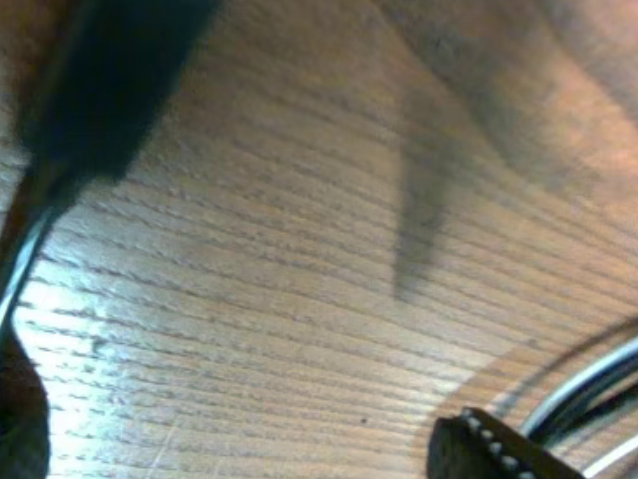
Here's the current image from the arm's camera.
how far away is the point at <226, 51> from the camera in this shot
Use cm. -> Roughly 7.5 cm.
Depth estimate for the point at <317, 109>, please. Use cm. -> Roughly 8.6 cm.
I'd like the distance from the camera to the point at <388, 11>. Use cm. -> Roughly 8.3 cm.
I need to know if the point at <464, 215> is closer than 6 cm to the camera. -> No.
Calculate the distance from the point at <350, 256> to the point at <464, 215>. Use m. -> Roughly 0.024 m.
